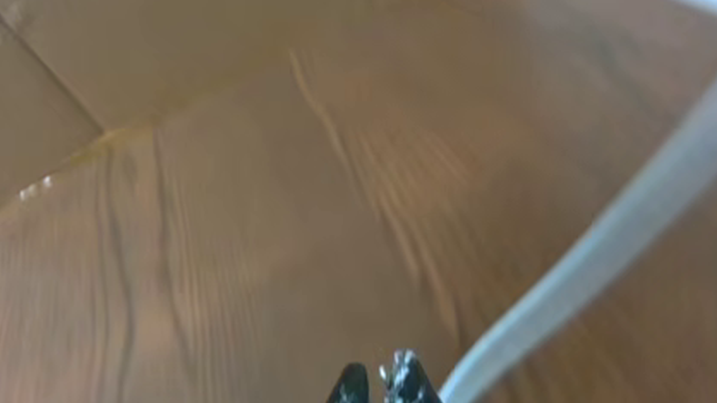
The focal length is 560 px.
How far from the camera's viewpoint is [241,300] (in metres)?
0.451

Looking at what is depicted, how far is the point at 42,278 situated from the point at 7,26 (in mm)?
286

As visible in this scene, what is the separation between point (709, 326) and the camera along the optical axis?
300 mm

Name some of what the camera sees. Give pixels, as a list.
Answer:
- white cable (630, 216)

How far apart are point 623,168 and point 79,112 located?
0.632 metres

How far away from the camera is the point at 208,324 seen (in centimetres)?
44.7

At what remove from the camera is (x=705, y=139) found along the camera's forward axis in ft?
1.264

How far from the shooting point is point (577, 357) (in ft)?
1.039

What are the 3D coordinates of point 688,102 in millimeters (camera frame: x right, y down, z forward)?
(249, -75, 415)

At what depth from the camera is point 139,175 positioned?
65.3cm

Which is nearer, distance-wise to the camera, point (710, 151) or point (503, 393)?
point (503, 393)

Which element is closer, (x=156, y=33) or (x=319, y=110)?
(x=319, y=110)

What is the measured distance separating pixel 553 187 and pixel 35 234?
0.581 metres

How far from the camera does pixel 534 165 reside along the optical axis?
1.408 feet

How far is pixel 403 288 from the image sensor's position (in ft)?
1.301

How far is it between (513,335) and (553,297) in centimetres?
3.6

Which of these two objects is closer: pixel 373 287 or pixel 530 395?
pixel 530 395

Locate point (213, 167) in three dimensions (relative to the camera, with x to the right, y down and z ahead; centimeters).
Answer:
(-15.6, -3.7, 60.5)
